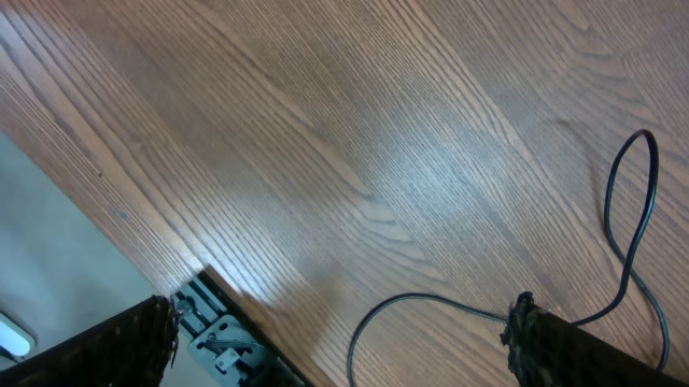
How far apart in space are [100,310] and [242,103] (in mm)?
309

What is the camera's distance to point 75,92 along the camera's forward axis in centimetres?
37.6

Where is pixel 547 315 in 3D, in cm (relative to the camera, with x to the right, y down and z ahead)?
(4.8, 2.9, 8.3)

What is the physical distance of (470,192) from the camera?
0.39 m

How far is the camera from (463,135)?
376 mm

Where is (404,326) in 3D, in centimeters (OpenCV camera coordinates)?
(6.9, 15.6, 41.1)

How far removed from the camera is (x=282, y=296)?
16.07 inches

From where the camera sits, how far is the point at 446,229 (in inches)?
15.43

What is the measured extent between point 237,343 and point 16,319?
11.28 inches

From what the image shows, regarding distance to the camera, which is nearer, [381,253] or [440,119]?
[440,119]

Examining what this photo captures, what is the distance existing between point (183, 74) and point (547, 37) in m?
0.38

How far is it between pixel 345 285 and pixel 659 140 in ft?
1.24

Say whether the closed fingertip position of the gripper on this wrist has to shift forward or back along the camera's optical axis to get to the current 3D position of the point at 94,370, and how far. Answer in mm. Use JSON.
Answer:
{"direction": "back", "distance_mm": 28}

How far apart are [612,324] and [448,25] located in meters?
0.39

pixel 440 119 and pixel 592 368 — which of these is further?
pixel 440 119

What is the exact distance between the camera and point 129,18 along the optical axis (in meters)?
0.36

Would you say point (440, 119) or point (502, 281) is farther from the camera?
point (502, 281)

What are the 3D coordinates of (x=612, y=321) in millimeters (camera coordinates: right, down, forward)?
(312, 150, 405)

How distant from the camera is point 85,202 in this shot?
0.39 meters

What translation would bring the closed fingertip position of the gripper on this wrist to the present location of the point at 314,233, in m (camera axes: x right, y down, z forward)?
(-0.034, 0.011, 0.300)

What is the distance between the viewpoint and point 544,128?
0.37 metres

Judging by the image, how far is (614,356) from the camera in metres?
0.07

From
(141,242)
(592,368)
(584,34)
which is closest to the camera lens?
(592,368)

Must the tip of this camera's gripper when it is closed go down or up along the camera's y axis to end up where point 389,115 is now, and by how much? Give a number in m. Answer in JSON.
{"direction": "up", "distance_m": 0.118}

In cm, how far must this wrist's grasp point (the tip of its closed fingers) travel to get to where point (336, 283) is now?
31.7

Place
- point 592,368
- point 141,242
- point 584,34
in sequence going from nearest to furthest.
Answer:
point 592,368, point 584,34, point 141,242

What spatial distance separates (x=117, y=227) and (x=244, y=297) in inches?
6.53
